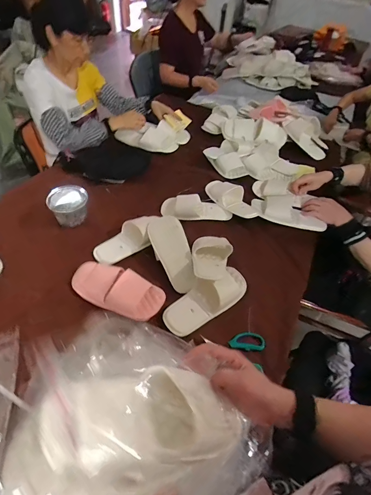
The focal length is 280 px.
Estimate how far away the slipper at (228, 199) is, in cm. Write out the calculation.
Opposite edges: (210, 182), (257, 216)
Physical size across the view ~ 19.8 cm
Size in the image = sqrt((257 - 210)**2 + (216 - 182)**2) = 58 px
Depth = focal length * physical size / size in the image = 280 * 19.8 / 58 = 95.6 cm
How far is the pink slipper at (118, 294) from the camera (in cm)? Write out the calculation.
Opposite edges: (74, 273), (162, 305)
Physical size across the view ~ 23.5 cm
Size in the image = sqrt((162 - 74)**2 + (305 - 273)**2) = 94 px
Depth = focal length * physical size / size in the image = 280 * 23.5 / 94 = 70.0 cm
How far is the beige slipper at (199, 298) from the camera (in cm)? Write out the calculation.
Opposite edges: (165, 325), (242, 275)
Physical size across the view ~ 23.2 cm
Size in the image = sqrt((242 - 165)**2 + (325 - 275)**2) = 92 px
Depth = focal length * physical size / size in the image = 280 * 23.2 / 92 = 70.6 cm
